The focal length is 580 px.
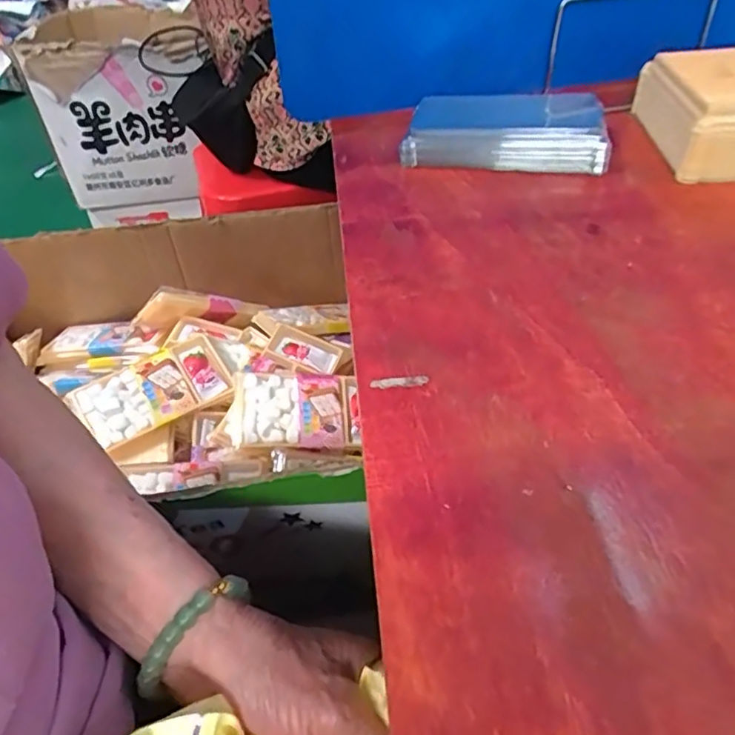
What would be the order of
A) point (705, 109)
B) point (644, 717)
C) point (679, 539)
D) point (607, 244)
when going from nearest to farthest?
point (644, 717)
point (679, 539)
point (607, 244)
point (705, 109)

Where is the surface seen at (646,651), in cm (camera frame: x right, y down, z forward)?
(7.9, 8.0, 16.4)

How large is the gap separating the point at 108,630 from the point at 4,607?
0.287ft

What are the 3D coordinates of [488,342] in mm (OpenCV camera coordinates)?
(56, -11, 268)

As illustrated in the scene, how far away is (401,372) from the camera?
25.3cm

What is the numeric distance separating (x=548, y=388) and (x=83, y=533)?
0.23m

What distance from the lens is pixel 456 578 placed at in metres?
0.18

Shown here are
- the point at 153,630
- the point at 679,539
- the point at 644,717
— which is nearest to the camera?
the point at 644,717

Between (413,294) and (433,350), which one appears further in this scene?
(413,294)

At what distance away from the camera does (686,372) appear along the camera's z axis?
249 millimetres

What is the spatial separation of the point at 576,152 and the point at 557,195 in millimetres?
32

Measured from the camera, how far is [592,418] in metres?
0.23

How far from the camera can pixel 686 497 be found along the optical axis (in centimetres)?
19.9

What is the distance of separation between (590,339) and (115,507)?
241mm

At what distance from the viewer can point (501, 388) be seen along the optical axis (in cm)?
24.6

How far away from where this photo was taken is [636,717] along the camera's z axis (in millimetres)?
151

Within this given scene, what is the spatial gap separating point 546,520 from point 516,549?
0.052 feet

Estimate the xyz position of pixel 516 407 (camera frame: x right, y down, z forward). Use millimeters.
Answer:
(60, 16, 236)

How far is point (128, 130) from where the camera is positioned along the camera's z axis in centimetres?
114.4

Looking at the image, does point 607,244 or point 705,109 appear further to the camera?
point 705,109

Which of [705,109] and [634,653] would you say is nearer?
[634,653]

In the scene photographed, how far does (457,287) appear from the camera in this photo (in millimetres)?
302

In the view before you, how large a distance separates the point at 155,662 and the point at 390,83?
1.400ft
